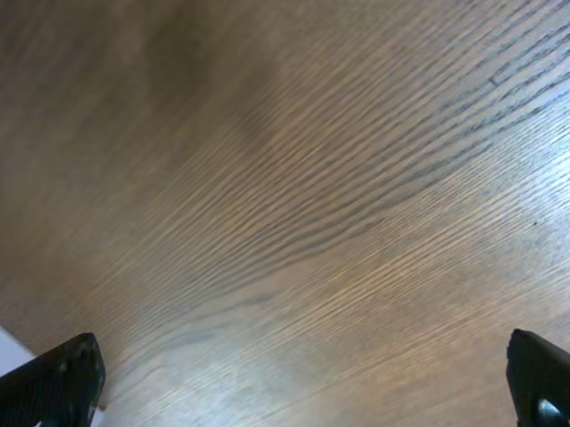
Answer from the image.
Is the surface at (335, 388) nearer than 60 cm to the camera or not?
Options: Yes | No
Yes
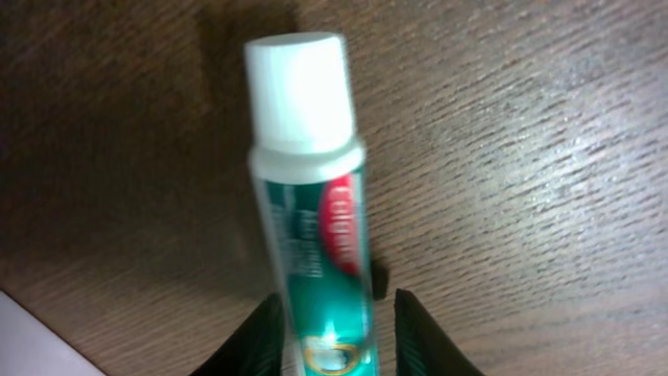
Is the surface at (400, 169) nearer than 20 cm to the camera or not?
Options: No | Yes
Yes
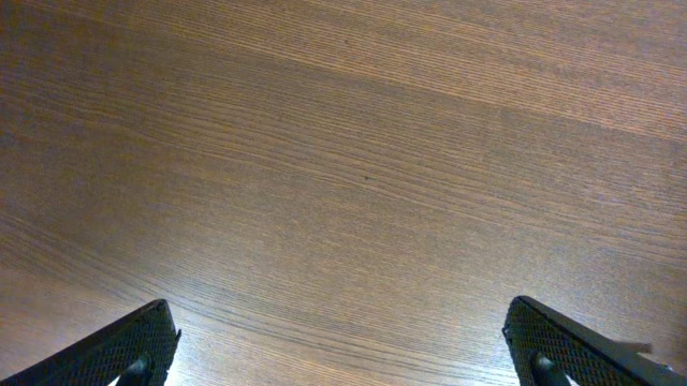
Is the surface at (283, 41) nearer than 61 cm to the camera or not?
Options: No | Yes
Yes
